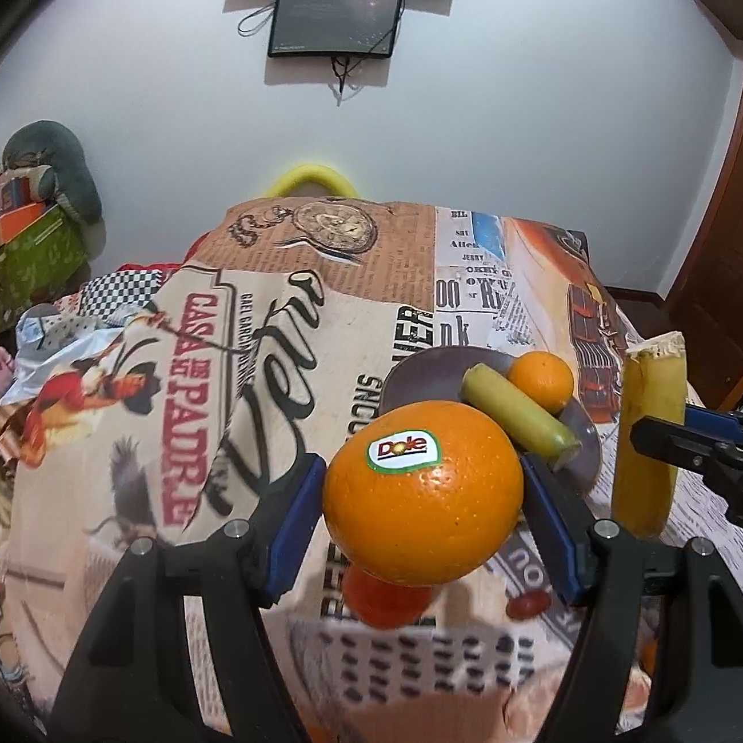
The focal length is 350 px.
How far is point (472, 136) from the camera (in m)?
1.101
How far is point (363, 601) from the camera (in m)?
0.153
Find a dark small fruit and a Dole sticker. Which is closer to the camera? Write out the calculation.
Dark small fruit: pixel (528, 603), depth ≈ 17.5 cm
Dole sticker: pixel (403, 451), depth ≈ 9.2 cm
Depths: 9.2 < 17.5
Closer to the camera: Dole sticker
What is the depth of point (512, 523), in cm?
9.4
